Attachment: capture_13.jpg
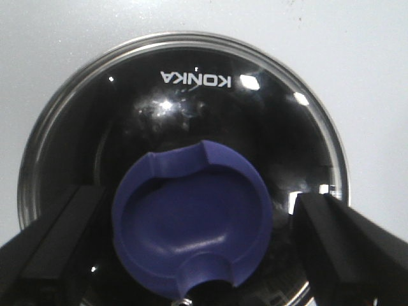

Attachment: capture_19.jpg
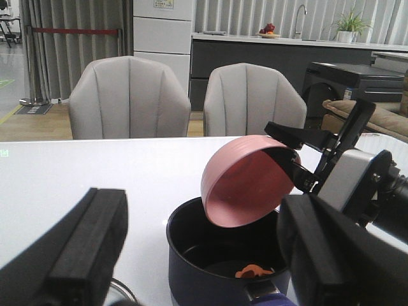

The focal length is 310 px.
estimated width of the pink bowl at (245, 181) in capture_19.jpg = 12 centimetres
